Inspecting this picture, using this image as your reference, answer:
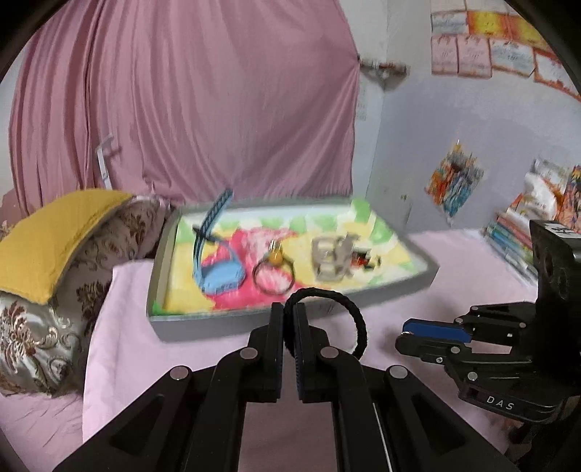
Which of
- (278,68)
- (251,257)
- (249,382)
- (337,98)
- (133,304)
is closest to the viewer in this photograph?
(249,382)

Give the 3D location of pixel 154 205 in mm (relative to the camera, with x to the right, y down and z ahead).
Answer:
(-606, -216, 878)

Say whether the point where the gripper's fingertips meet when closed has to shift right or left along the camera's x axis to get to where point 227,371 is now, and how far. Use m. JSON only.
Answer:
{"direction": "left", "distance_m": 0.020}

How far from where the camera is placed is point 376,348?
194mm

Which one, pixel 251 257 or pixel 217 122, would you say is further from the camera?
pixel 217 122

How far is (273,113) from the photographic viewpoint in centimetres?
106.3

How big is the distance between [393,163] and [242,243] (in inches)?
52.34

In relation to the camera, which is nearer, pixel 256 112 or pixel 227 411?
pixel 227 411

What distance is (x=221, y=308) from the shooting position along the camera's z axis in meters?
0.214

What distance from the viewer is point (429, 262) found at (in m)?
0.274

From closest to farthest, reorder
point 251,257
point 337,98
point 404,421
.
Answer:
point 404,421
point 251,257
point 337,98

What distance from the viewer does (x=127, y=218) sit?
0.648 m

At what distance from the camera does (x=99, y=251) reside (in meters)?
0.450

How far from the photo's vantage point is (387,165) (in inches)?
51.63

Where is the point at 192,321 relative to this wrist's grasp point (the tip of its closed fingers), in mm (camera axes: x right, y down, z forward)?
(-77, 21, 34)

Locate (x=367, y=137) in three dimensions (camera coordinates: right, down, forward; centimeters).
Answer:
(55.1, -79.1, 131.2)

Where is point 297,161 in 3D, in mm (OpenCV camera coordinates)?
(61, -553, 1270)

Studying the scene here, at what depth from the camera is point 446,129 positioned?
797 millimetres

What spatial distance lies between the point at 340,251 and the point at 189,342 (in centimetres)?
19.6

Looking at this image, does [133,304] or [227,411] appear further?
[133,304]

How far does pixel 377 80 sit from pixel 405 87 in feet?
0.727

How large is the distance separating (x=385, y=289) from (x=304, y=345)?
17.0cm

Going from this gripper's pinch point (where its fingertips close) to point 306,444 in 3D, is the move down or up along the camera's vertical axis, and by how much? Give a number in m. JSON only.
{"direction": "down", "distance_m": 0.104}

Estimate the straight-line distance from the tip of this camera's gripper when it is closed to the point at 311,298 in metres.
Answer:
0.067

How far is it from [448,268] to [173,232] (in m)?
0.463

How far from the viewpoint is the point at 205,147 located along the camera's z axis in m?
1.084

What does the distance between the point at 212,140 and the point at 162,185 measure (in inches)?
15.31
